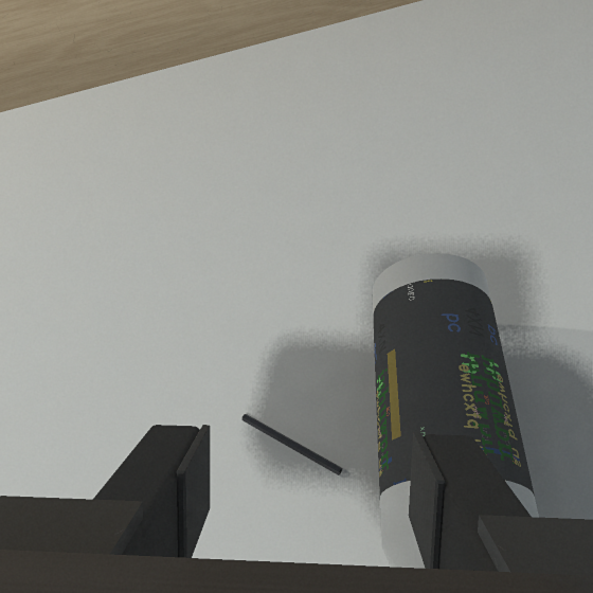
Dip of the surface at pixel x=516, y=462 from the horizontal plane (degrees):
46°
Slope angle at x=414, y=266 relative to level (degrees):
18°
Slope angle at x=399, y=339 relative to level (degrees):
39°
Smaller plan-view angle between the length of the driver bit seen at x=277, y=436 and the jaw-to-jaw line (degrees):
30°
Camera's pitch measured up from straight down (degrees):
39°
